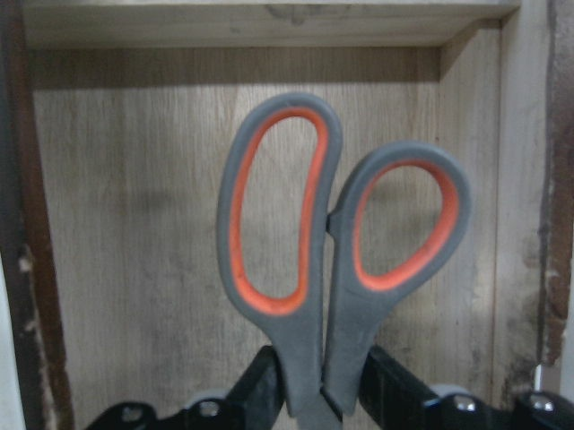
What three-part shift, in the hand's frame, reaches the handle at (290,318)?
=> left 11 millimetres, up 29 millimetres, back 28 millimetres
